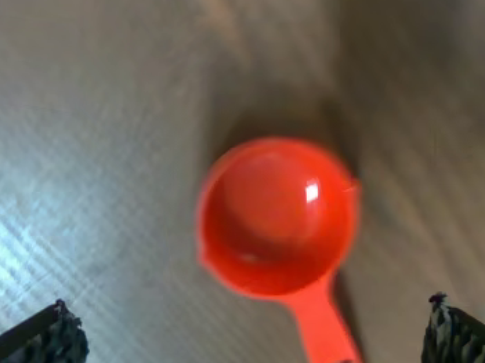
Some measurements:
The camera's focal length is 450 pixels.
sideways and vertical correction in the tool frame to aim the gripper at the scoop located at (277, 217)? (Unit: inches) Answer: Shift 0.4 inches to the right and 1.2 inches down.
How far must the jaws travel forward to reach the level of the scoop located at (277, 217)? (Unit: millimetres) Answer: 98 millimetres forward.
